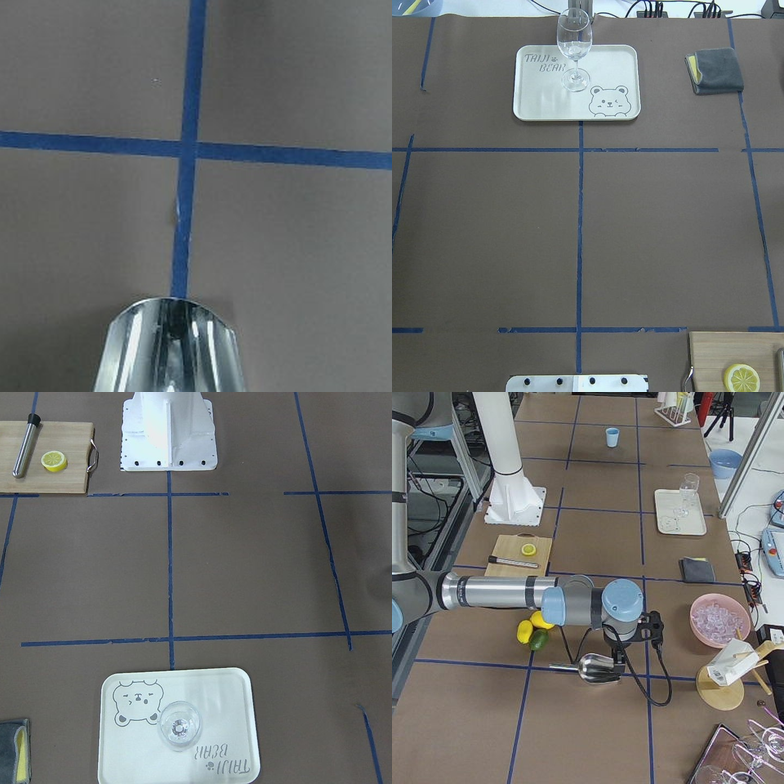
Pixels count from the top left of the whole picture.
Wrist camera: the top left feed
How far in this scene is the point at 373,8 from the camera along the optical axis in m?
0.363

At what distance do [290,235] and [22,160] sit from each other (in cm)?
16.8

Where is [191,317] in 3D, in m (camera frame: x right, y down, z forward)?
(-0.003, 0.070, 0.346)

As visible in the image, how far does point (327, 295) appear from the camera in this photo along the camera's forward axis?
1.175 feet

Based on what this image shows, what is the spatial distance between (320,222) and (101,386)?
159 mm

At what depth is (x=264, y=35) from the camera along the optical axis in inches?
14.23

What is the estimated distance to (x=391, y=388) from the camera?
358 millimetres

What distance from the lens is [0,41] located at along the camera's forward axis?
1.172 ft

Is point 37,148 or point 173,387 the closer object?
point 173,387

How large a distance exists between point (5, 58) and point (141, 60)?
0.085 metres

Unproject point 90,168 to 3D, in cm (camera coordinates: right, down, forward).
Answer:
(-6.4, -1.7, 35.7)

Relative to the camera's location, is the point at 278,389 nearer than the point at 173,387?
No

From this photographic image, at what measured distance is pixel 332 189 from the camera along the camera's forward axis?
36.0 centimetres

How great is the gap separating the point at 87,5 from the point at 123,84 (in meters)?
0.054

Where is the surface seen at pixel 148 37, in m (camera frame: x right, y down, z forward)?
(-0.028, -0.096, 0.360)

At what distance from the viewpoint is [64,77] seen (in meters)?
0.358

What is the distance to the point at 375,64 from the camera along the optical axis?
0.362 m

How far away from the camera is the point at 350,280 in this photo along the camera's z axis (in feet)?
1.178

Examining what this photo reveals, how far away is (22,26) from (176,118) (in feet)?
0.367

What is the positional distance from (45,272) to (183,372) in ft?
0.333

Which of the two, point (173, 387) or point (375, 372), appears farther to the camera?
point (375, 372)
